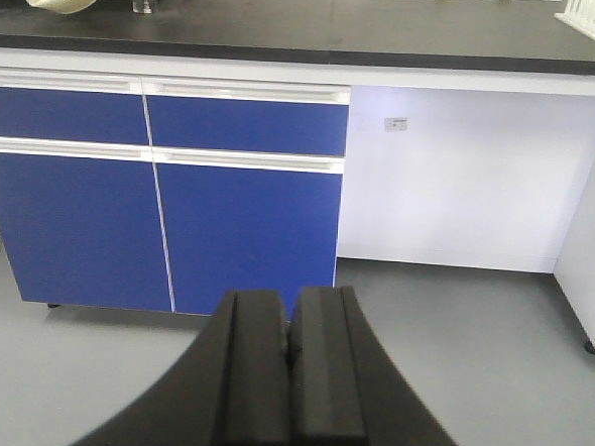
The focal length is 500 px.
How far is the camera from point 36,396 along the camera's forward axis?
3.641 feet

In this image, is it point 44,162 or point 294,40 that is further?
point 44,162

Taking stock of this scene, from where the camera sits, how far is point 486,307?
53.26 inches

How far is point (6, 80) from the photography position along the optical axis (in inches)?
36.90

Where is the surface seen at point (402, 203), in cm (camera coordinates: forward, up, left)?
(139.9, 5.5, -29.6)

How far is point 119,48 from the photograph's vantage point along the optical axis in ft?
2.873

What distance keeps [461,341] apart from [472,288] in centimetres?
21.3

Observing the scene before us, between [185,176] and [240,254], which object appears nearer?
[185,176]

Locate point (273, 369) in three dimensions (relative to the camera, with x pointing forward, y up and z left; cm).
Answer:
(8.7, -2.5, 0.4)

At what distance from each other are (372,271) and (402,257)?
11.6 centimetres

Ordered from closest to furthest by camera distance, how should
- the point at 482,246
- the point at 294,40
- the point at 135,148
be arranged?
the point at 294,40 < the point at 135,148 < the point at 482,246

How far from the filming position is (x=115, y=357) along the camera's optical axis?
1.202 meters

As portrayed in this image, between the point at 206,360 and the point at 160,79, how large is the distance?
2.988ft

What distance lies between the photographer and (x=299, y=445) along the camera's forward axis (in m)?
0.074

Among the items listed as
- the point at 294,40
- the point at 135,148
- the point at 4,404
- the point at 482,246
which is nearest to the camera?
the point at 294,40

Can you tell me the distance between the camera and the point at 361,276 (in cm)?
143.3

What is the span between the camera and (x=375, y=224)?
4.756 feet

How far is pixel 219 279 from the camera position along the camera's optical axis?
1170 millimetres

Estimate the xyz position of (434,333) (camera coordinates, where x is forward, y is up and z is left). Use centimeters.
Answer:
(126.8, -27.5, -34.1)

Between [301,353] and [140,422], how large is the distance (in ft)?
0.102

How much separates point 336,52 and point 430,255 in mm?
815

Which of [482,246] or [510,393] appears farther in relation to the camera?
[482,246]

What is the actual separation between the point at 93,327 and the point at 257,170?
640mm
